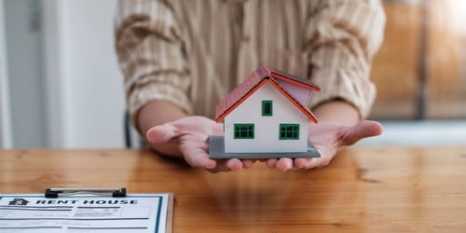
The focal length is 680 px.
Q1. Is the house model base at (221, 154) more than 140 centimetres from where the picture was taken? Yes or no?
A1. No.

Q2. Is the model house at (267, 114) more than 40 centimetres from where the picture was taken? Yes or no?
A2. Yes.

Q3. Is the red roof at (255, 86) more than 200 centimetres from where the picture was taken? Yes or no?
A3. No.

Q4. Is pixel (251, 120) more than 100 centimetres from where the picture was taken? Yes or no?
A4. No.

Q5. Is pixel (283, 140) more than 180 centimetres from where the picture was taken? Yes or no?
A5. No.

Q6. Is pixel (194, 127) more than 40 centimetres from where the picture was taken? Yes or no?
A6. Yes.

